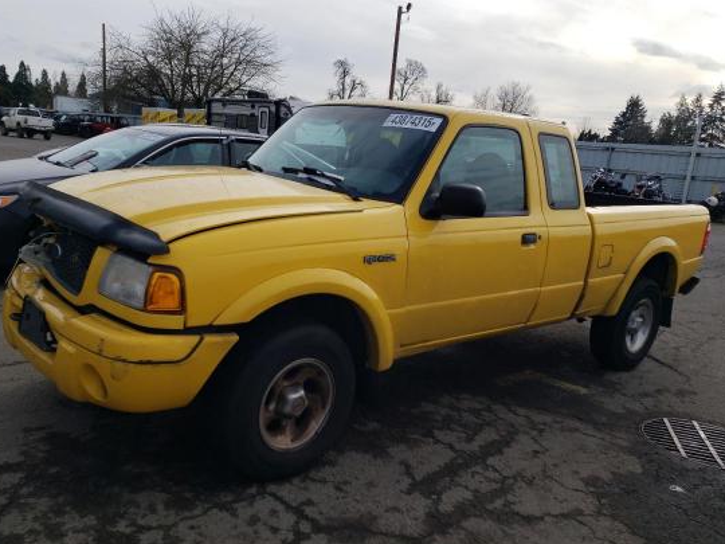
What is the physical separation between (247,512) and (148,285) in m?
1.13

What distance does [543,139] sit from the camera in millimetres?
4629

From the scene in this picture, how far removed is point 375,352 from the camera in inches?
138

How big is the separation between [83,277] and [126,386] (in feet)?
1.92

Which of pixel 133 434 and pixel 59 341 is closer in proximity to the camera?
pixel 59 341

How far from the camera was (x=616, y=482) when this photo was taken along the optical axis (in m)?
3.79

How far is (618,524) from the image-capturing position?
11.0ft

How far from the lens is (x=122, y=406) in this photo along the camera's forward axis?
9.24 ft

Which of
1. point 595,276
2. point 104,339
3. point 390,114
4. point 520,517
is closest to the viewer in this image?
point 104,339

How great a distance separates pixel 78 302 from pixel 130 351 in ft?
1.49

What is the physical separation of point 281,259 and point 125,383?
845 millimetres

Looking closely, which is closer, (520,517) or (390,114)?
(520,517)

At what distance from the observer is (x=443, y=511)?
3.27m

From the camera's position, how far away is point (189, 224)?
289 cm

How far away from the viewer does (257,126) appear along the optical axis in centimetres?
1627

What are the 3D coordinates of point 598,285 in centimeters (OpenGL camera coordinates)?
(175, -10, -508)

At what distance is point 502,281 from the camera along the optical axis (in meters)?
4.22

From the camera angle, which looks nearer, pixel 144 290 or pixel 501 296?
pixel 144 290

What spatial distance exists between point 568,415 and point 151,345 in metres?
3.10

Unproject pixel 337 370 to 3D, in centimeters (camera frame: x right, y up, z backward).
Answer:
(-12, -49, -339)

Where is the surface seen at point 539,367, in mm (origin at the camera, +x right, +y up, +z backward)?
(1489, -805, -5753)

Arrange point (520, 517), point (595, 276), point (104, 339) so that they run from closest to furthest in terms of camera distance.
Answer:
point (104, 339) < point (520, 517) < point (595, 276)

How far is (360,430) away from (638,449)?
176 centimetres
